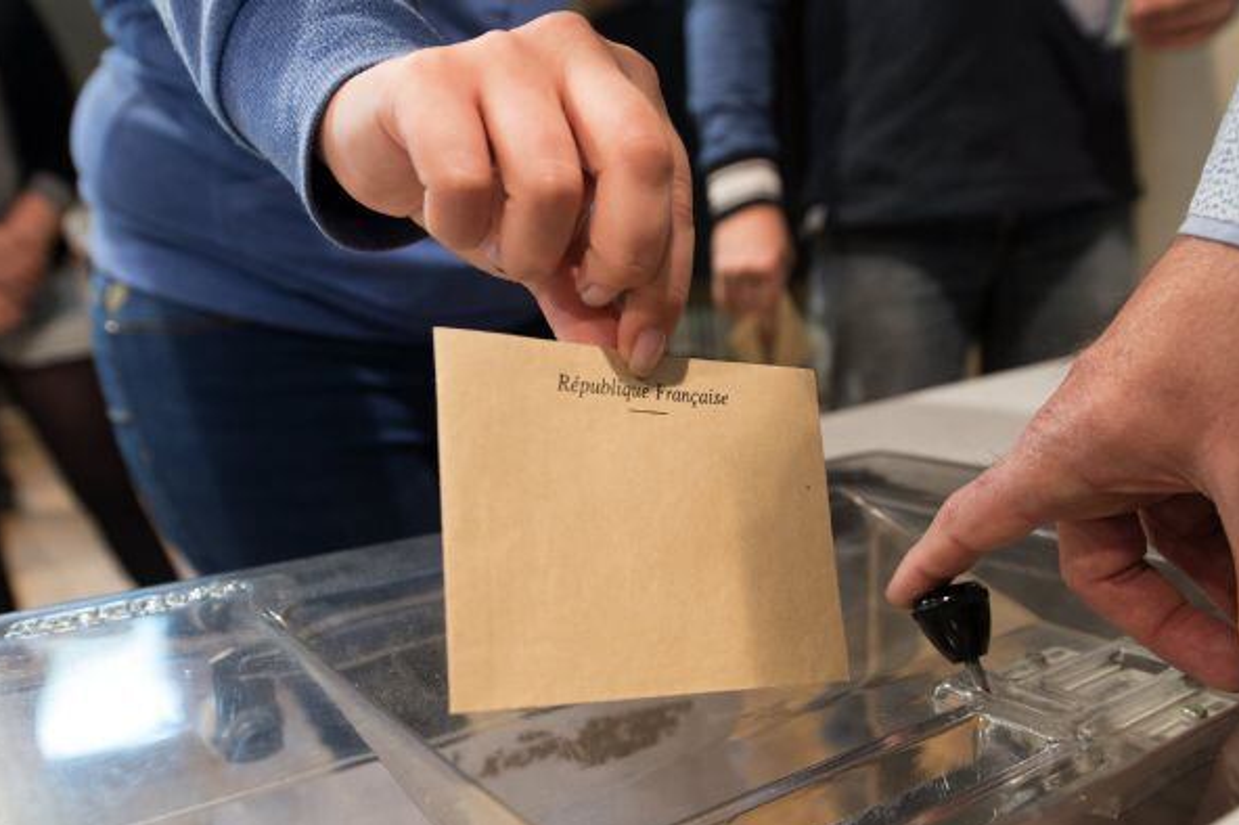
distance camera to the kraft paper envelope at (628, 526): 35.6cm
